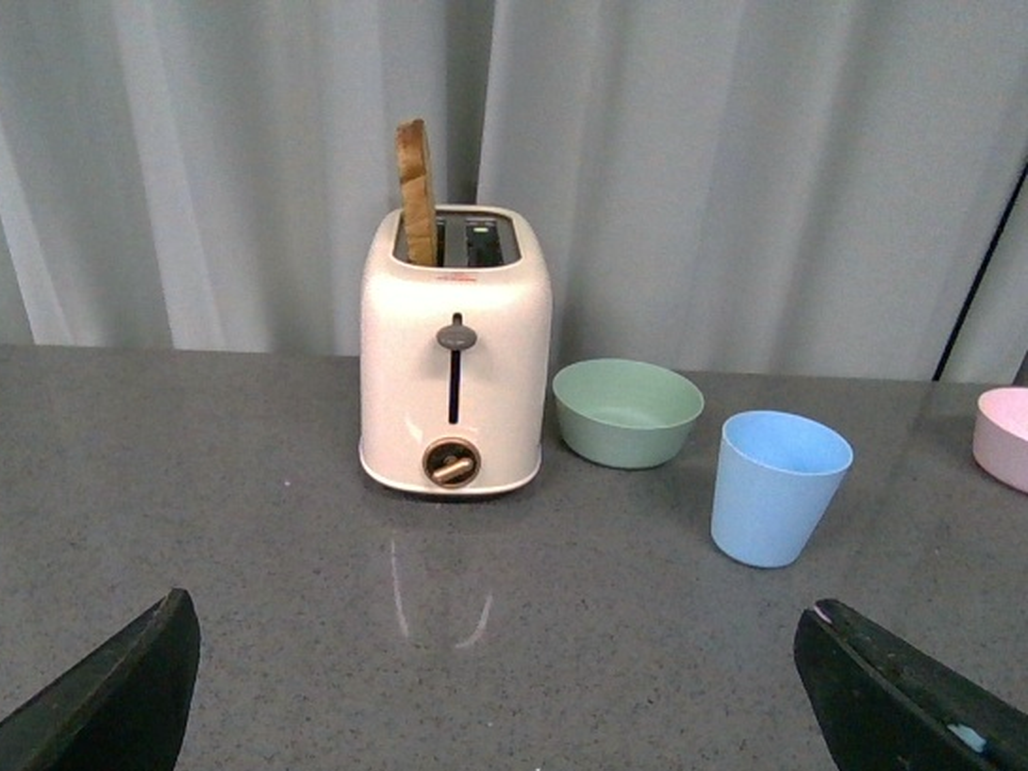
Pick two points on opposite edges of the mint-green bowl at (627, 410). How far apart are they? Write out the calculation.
Physical size ~ 11.7 cm
Opposite edges: (557, 413), (700, 413)
Size in pixels = 700 - 557 = 143 px
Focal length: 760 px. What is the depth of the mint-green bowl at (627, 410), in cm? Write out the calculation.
Distance from the camera = focal length * physical size / size in pixels = 760 * 11.7 / 143 = 62.2 cm
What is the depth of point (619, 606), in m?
0.46
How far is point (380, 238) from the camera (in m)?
0.55
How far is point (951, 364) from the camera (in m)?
0.76
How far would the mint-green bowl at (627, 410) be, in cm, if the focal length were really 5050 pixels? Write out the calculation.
Distance from the camera = focal length * physical size / size in pixels = 5050 * 11.7 / 143 = 413.2 cm
